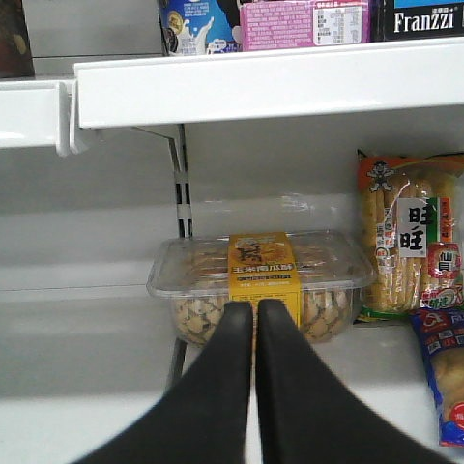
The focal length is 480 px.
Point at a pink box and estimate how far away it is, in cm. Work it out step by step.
Position in the image: (284, 23)
Endpoints: (242, 27), (369, 18)
Apparent size = √((369 − 242)² + (27 − 18)²) = 127 px
Physical size ≈ 8.3 cm
Depth = focal length × physical size ÷ apparent size = 480 × 8.3 ÷ 127 = 31.4 cm
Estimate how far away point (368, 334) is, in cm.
54.9
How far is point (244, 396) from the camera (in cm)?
7.6
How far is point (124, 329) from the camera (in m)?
0.593
